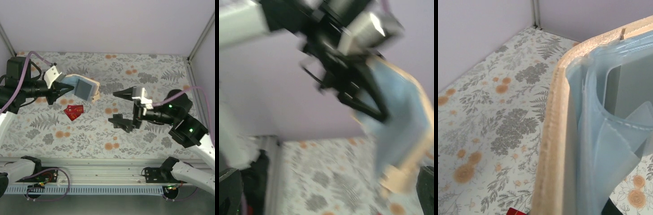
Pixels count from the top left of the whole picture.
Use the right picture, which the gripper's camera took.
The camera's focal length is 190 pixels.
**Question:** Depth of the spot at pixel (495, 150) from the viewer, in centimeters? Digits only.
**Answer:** 51.4

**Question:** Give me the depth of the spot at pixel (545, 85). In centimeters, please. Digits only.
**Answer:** 65.4

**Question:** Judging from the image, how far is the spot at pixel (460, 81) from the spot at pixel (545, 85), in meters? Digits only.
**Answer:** 0.285

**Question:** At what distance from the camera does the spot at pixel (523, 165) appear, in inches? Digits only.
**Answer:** 18.9

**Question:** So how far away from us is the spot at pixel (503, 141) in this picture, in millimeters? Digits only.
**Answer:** 529

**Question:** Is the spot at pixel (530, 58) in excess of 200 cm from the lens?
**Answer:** No.

